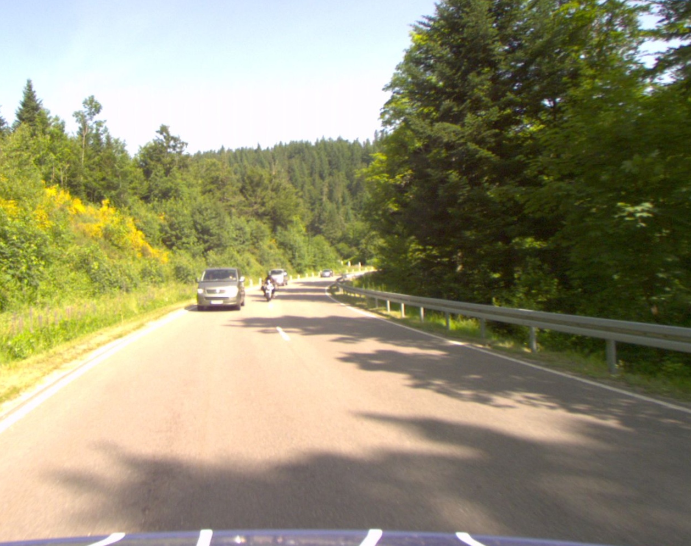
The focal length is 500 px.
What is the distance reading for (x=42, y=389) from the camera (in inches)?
263

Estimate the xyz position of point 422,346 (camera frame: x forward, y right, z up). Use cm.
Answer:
(1210, 150, -165)

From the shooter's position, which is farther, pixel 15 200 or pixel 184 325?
pixel 15 200

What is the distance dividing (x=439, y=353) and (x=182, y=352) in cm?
538

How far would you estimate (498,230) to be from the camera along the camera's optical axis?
2266 centimetres

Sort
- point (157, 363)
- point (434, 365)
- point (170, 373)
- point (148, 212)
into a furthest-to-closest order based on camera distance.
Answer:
point (148, 212), point (434, 365), point (157, 363), point (170, 373)

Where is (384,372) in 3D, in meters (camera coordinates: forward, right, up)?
(8.83, 0.51, -1.67)

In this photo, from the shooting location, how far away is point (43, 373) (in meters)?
7.67

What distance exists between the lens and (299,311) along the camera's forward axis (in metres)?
21.8

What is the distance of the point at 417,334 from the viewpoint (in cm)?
1443

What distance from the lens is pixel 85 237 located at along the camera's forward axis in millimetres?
35053

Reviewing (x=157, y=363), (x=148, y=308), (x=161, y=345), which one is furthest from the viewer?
(x=148, y=308)

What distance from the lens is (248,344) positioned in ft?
38.4

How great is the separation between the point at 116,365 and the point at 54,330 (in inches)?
224

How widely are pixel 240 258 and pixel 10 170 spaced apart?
50688 mm

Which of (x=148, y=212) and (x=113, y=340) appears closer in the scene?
(x=113, y=340)

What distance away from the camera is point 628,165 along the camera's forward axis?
449 inches

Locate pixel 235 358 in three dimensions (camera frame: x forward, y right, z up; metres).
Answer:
(9.74, -2.26, -1.71)

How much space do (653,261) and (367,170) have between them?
86.3ft

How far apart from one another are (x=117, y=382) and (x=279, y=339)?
5756mm

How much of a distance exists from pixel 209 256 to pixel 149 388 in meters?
57.0

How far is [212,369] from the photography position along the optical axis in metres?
8.54
